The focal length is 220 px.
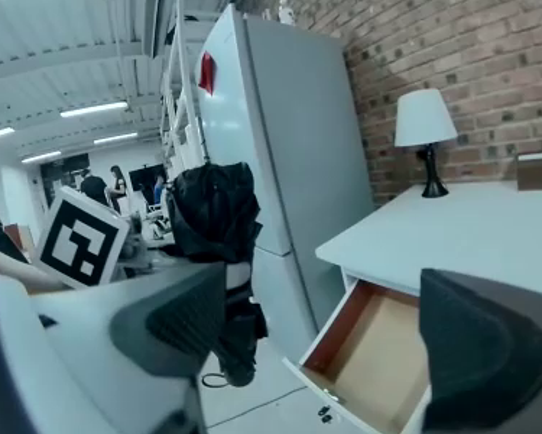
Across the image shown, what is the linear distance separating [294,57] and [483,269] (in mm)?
837

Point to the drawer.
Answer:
(376, 359)

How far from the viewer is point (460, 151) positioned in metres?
0.587

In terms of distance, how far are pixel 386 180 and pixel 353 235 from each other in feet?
1.651

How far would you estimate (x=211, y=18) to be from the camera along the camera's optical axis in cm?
97.5

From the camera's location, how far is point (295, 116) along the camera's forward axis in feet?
2.254

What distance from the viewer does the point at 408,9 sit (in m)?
0.486

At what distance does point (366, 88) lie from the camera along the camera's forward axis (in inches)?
32.12

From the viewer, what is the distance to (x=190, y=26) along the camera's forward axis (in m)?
0.948

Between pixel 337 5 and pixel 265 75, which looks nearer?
pixel 265 75

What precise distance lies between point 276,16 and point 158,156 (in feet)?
15.581

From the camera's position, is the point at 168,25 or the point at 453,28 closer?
the point at 453,28

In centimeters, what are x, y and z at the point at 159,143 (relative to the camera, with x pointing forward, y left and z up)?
(494.9, 273.4, 161.0)

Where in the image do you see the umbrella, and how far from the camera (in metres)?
[216, 209], 0.203 metres

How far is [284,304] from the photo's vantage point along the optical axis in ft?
2.920

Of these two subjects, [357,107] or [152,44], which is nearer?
[357,107]

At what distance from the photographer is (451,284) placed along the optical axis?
0.201 ft

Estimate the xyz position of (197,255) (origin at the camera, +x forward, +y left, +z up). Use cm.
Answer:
(20.6, 6.7, -3.6)

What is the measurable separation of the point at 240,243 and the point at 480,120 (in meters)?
0.847
